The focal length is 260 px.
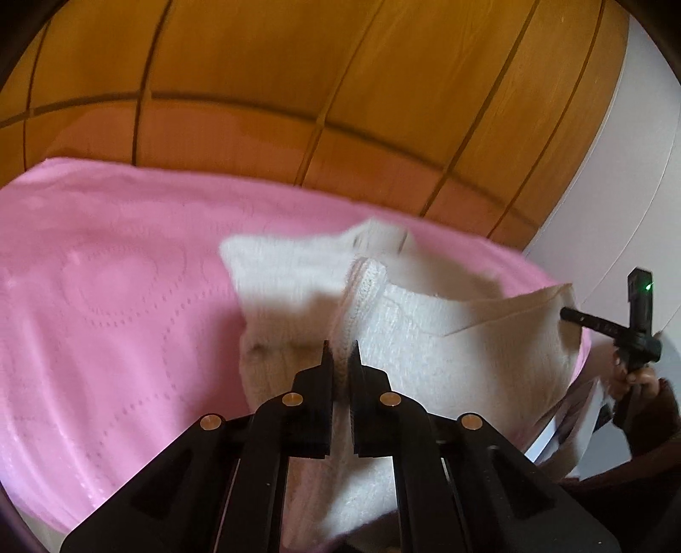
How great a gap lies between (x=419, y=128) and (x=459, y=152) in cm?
16.9

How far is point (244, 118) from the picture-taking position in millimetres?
426

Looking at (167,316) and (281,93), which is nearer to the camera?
(167,316)

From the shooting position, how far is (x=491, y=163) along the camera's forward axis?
0.697 metres

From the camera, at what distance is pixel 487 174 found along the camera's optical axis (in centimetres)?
72.2

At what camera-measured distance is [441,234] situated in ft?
2.207

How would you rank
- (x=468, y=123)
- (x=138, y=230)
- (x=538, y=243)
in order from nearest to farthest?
(x=138, y=230)
(x=468, y=123)
(x=538, y=243)

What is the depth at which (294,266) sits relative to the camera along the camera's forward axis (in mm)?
245

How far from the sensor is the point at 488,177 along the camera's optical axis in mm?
734

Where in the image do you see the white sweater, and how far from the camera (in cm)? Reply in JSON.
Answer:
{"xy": [447, 340], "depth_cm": 20.9}

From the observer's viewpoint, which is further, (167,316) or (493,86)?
(493,86)

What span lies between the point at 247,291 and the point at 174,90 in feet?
1.526

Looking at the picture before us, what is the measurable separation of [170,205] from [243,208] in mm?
119

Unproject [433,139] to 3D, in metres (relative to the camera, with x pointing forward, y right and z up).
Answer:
(0.589, 0.250, 0.388)

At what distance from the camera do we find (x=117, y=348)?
0.152 meters

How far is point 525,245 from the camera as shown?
3.665 ft

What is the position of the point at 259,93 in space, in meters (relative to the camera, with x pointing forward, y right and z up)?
(0.398, -0.156, 0.377)

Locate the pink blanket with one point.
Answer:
(107, 263)

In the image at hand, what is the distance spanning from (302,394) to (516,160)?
1.024m
